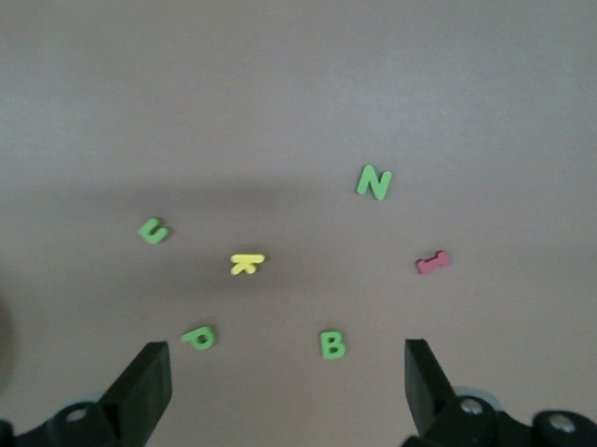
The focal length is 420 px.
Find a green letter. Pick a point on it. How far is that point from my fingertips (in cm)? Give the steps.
Where the fingertips would meet: pixel (287, 348), depth: about 16.4 cm
Green letter: pixel (333, 348), depth: about 46.4 cm
Forward = object depth - fingertip depth = 46.4 - 16.4 = 30.0 cm
Right of the fingertips: about 3.1 cm
Down from the fingertips: about 11.0 cm
Straight-line distance = sqrt(forward^2 + right^2 + down^2) = sqrt(30.0^2 + 3.1^2 + 11.0^2) = 32.1 cm
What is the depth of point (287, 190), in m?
0.45
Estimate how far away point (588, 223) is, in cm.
44.7
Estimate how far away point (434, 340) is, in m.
0.46
